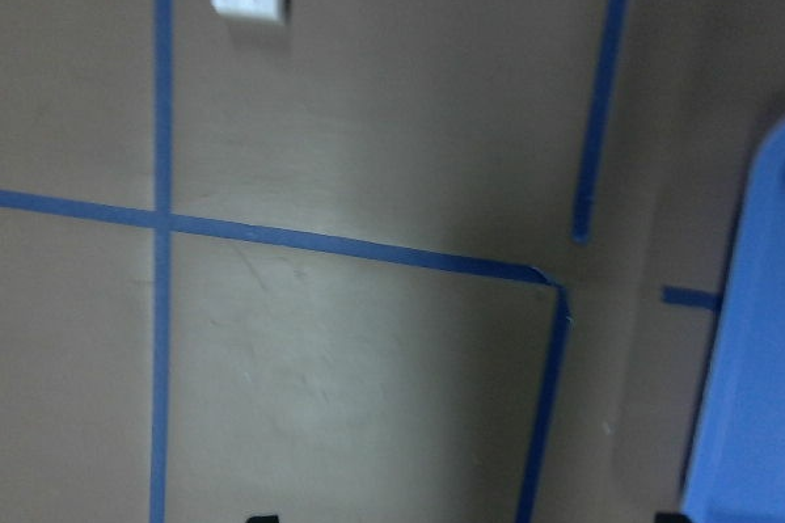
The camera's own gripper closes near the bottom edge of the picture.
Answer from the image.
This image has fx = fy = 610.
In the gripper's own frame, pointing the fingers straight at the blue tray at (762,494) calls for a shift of 8.1 in right and 3.7 in down.
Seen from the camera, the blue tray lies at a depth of 15.5 in.
